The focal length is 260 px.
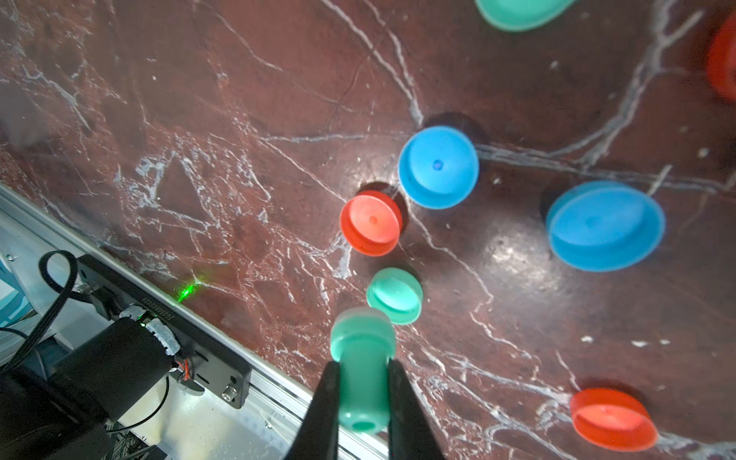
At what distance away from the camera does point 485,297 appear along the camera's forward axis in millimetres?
112

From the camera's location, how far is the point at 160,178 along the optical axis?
16.1 centimetres

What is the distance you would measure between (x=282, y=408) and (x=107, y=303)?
0.193 meters

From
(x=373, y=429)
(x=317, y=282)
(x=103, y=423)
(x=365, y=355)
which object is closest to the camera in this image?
(x=373, y=429)

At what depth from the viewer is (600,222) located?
0.269 ft

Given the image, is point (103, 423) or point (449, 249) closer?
point (449, 249)

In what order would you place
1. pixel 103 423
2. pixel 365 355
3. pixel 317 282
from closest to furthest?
pixel 365 355 → pixel 317 282 → pixel 103 423

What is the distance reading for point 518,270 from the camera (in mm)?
101

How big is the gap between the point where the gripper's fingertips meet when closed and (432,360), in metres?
0.062

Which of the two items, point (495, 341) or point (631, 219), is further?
point (495, 341)

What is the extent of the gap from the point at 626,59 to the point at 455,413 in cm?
16.7

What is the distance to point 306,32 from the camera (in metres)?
0.092

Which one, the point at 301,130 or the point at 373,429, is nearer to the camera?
the point at 373,429

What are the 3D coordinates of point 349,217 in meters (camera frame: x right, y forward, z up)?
(-0.005, 0.114, 0.004)

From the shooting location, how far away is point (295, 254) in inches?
5.68

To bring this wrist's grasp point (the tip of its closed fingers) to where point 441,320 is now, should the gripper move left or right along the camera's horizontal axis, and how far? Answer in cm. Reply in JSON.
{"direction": "right", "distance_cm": 3.8}

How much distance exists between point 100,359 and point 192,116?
196 millimetres

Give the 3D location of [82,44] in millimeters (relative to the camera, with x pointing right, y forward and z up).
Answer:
(-148, 136, 90)

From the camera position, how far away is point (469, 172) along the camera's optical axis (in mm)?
87

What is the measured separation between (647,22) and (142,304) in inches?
13.14

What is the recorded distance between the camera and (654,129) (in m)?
0.070

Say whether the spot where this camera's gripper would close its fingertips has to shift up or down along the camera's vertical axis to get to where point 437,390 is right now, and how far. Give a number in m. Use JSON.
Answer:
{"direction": "down", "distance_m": 0.038}

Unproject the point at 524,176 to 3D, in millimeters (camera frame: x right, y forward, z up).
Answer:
(54, 86, 16)

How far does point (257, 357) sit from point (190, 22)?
0.212 metres

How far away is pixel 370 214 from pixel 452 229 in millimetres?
34

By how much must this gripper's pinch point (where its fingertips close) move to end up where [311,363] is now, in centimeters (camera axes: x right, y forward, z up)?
(-3.8, 9.4, -4.3)

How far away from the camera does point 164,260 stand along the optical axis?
0.205m
